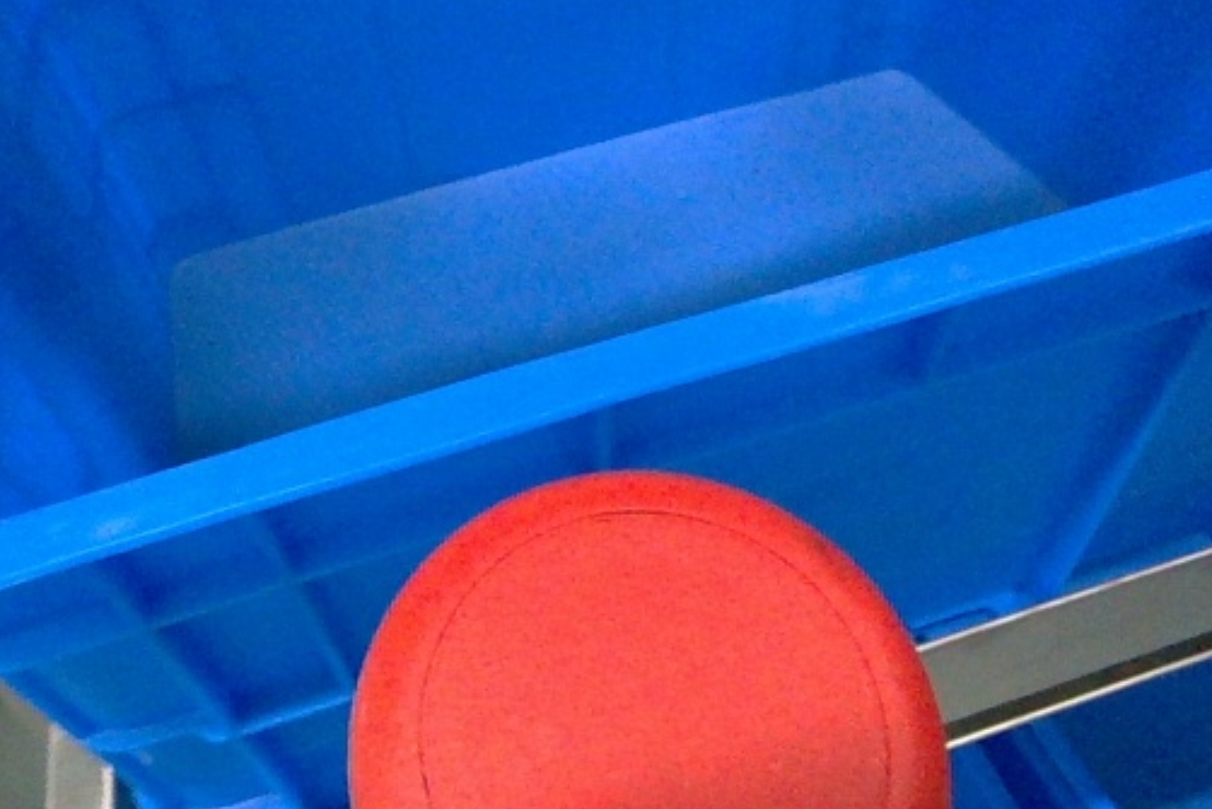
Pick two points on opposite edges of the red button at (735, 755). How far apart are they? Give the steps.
Physical size ≈ 4.0 cm
Endpoints: (348, 755), (947, 755)
Size in pixels = 947 - 348 = 599 px
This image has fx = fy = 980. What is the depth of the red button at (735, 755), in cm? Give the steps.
Depth = focal length × physical size / size in pixels = 980 × 4.0 / 599 = 6.5 cm
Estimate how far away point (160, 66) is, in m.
0.404
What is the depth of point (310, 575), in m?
0.179
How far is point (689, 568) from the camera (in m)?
0.068
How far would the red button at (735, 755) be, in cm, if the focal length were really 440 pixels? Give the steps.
Depth = focal length × physical size / size in pixels = 440 × 4.0 / 599 = 2.9 cm
